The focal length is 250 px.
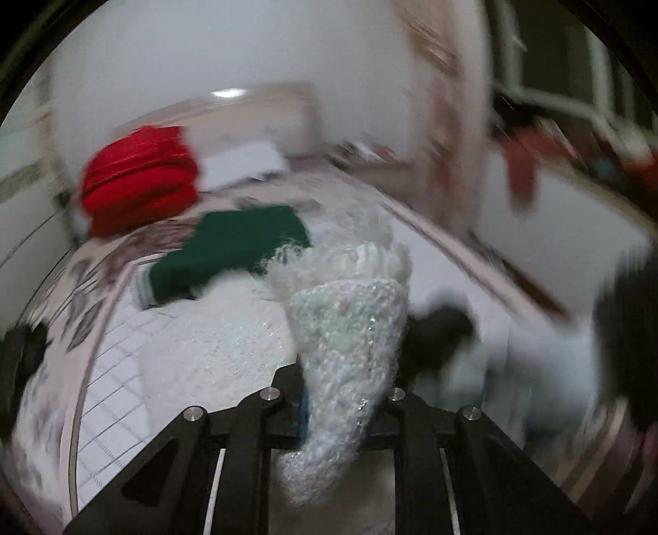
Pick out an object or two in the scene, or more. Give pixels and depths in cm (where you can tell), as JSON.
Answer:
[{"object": "sweater", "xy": [350, 329]}, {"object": "cushion", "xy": [140, 181], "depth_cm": 70.6}, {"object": "bed", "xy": [111, 395]}, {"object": "folded garment", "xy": [239, 247], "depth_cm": 46.6}]

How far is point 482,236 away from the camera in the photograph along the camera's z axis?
4.093ft

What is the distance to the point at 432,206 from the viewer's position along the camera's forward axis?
1.42 metres

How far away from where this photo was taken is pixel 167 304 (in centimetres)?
40.9

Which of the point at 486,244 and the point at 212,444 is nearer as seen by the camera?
the point at 212,444

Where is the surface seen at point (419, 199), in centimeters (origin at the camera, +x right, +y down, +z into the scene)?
(58.3, -50.6, 152.1)

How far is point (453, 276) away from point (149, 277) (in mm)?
590

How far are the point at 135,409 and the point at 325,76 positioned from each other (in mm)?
1780

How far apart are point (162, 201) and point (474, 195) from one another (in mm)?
1457

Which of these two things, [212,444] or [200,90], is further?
[200,90]

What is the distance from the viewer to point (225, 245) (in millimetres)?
470

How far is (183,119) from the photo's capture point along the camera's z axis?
3.555 ft

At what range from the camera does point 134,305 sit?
439 millimetres

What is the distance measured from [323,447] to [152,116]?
1.74 m

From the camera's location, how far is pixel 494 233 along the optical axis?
1148mm

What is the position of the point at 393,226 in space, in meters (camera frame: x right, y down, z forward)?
(0.165, -0.132, 0.638)

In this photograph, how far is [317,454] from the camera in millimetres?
62
